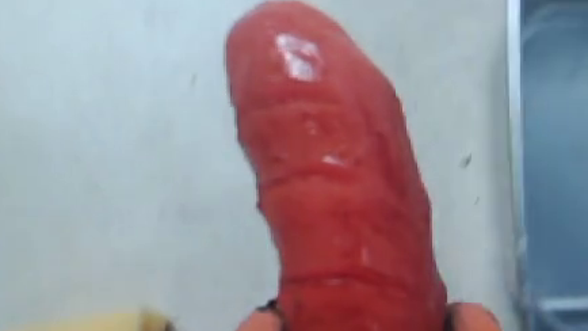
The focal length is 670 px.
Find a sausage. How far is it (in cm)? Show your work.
Position in the image: (344, 205)
Edge pixels: (281, 274), (432, 253)
Span in pixels = √((432 − 281)² + (274 − 253)²) = 152 px
Actual span ≈ 2.4 cm
Depth = focal length × actual span ÷ span in pixels = 670 × 2.4 ÷ 152 = 10.6 cm
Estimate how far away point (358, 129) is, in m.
0.10
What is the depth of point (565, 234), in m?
0.23
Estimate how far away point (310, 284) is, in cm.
9.9
